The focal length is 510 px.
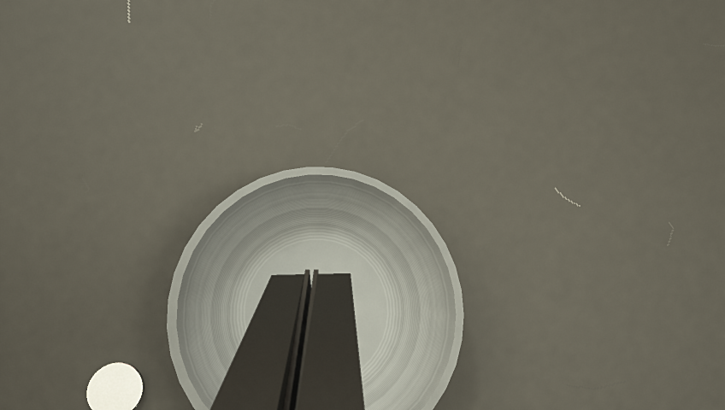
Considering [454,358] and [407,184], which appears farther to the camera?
[407,184]

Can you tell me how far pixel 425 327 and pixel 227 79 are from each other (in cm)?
12.9

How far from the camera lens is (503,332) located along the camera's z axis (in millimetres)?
208

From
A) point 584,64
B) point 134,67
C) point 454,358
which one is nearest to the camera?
point 454,358

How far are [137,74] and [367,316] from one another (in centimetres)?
13.4

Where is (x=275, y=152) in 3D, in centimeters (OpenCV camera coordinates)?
(-3.6, -2.2, 20.8)

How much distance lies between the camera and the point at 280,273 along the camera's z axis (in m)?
0.193

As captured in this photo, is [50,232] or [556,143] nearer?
[50,232]

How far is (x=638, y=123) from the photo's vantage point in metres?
0.246

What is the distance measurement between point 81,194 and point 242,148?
62mm

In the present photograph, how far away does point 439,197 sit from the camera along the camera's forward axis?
0.217 metres

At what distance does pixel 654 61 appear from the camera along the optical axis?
0.844 feet

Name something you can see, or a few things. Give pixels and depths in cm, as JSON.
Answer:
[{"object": "bowl", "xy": [328, 240], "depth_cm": 19.9}, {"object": "coin", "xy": [115, 388], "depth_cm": 17.5}]

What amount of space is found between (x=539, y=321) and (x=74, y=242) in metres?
0.185

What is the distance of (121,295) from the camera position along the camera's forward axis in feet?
0.604

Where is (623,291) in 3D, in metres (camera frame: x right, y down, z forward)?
(0.115, 0.038, 0.222)

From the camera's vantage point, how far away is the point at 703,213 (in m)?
0.240

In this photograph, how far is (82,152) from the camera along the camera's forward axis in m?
0.194
